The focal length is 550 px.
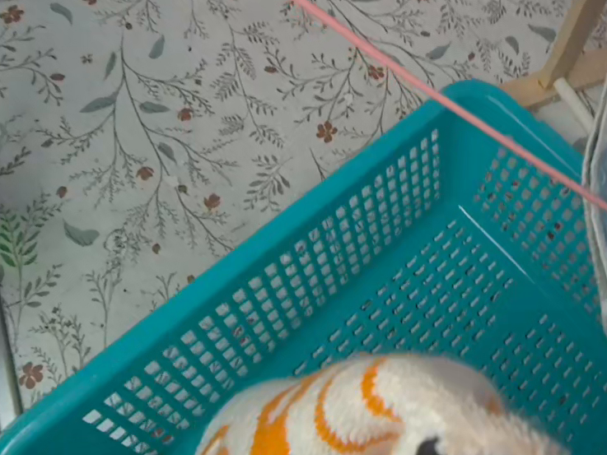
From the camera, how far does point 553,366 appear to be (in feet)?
1.278

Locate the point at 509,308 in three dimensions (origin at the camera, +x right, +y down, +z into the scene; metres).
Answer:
(0.159, 0.059, 0.409)

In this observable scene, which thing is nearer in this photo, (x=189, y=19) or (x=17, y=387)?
(x=17, y=387)

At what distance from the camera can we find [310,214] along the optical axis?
33.9cm

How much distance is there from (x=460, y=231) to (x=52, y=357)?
294mm

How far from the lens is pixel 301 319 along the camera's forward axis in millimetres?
403

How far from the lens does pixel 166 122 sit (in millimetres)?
501

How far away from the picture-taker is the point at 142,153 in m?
0.491

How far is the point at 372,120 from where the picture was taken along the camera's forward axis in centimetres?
48.8

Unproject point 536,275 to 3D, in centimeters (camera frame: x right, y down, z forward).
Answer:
(18.2, 3.6, 40.9)

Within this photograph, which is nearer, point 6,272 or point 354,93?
point 6,272

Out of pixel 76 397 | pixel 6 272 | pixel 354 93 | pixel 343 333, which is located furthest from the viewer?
pixel 354 93

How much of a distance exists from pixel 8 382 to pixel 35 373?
0.049 feet

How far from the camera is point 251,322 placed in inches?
14.42

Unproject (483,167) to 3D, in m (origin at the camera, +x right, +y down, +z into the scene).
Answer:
(0.136, -0.042, 0.400)

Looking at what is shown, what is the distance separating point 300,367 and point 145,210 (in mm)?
166

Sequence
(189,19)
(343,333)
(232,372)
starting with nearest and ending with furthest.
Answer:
(232,372), (343,333), (189,19)

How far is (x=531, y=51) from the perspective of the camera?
50.5cm

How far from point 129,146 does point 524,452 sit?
45.2 cm

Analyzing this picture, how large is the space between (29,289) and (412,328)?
0.267 m

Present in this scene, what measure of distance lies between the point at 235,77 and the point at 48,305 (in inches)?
8.47

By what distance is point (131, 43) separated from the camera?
53.6 centimetres

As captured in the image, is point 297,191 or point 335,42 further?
point 335,42
